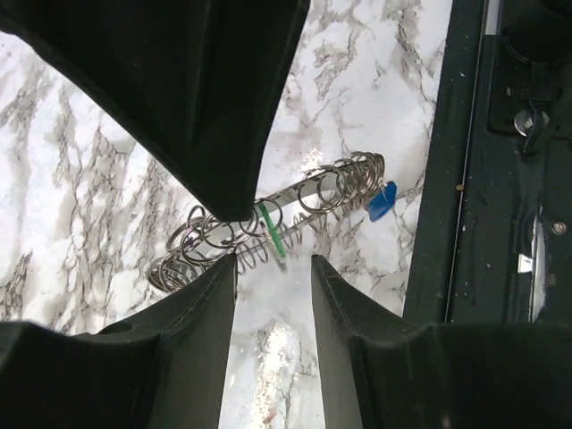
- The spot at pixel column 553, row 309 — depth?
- 280mm
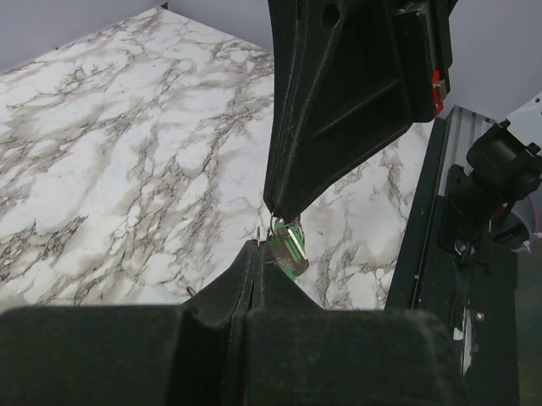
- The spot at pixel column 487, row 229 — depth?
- 496mm
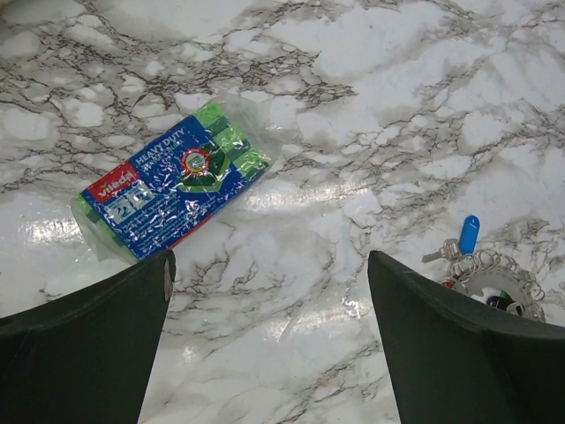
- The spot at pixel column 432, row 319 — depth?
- 87mm
